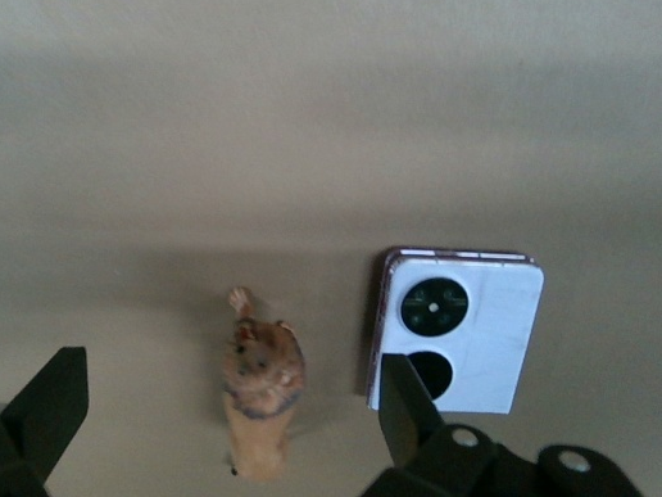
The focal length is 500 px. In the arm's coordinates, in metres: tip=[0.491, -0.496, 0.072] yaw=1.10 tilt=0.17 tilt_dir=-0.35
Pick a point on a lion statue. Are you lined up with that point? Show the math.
Lion statue: pixel (262, 394)
Going straight down, the gripper lands at: (236, 357)
Gap right in the picture ≈ 0.009 m
Gap up in the picture ≈ -0.013 m
Picture right, in the arm's axes = (cos(yaw), sin(yaw)) = (cos(1.10), sin(1.10)) = (0.454, 0.891)
Picture up, in the arm's axes = (-sin(yaw), cos(yaw)) = (-0.891, 0.454)
Move = gap right × picture right + gap up × picture up = 0.009 × (0.454, 0.891) + (-0.013) × (-0.891, 0.454) = (0.016, 0.002) m
Target = tip + move = (0.491, -0.496) + (0.016, 0.002) = (0.507, -0.494) m
Length of the move = √(0.016² + 0.002²) = 0.016 m
Lined up (within 0.02 m)? 0.016 < 0.02, so yes
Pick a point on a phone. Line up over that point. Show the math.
Phone: pixel (456, 331)
Going straight down, the gripper lands at: (236, 357)
Gap right in the picture ≈ 0.101 m
Gap up in the picture ≈ -0.022 m (measured in the arm's xy plane; from this camera angle, the point appears above the landing spot)
Picture right, in the arm's axes = (cos(yaw), sin(yaw)) = (cos(1.10), sin(1.10)) = (0.454, 0.891)
Picture up, in the arm's axes = (-sin(yaw), cos(yaw)) = (-0.891, 0.454)
Move = gap right × picture right + gap up × picture up = 0.101 × (0.454, 0.891) + (-0.022) × (-0.891, 0.454) = (0.065, 0.080) m
Target = tip + move = (0.491, -0.496) + (0.065, 0.080) = (0.556, -0.416) m
Length of the move = √(0.065² + 0.080²) = 0.103 m
Lined up to begin with (within 0.02 m)? 0.103 ≥ 0.02, so no
